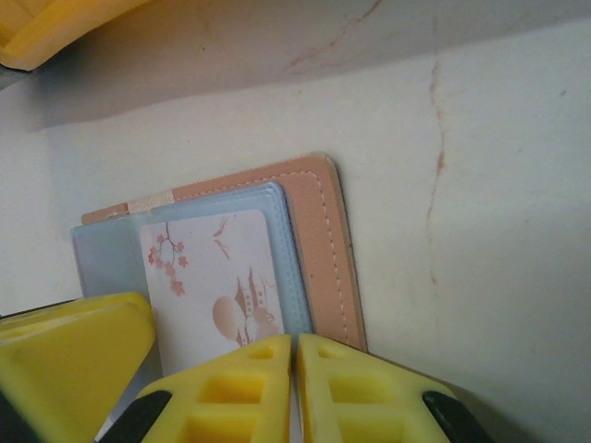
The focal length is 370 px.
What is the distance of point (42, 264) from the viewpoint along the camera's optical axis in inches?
10.90

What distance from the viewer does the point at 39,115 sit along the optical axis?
230 millimetres

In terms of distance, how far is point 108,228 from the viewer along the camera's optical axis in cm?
15.7

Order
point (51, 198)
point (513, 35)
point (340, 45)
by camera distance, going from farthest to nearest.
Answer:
1. point (51, 198)
2. point (340, 45)
3. point (513, 35)

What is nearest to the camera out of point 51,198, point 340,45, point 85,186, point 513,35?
point 513,35

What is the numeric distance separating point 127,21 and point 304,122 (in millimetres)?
99

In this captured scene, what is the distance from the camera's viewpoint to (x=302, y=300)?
9.1 cm

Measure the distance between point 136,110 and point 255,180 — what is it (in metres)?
0.077

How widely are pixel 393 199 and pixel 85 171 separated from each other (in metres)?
0.176

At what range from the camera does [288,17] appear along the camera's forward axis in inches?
3.45

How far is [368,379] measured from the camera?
0.070 metres

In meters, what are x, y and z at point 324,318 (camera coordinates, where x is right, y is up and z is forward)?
(0.007, -0.024, 0.089)

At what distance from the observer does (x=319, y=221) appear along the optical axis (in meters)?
0.087

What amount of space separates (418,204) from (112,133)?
5.62 inches

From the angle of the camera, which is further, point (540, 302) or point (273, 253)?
point (273, 253)

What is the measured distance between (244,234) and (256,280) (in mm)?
13

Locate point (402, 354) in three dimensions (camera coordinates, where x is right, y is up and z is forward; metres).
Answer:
(0.024, -0.029, 0.080)

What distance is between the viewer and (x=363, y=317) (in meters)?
0.085

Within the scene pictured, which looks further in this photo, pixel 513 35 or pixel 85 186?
pixel 85 186

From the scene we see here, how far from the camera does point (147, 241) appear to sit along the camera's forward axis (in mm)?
138

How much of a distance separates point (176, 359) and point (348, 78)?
0.365 ft

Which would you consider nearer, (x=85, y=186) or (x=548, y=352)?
(x=548, y=352)

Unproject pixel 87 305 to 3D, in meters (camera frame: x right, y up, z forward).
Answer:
(-0.072, -0.029, 0.126)
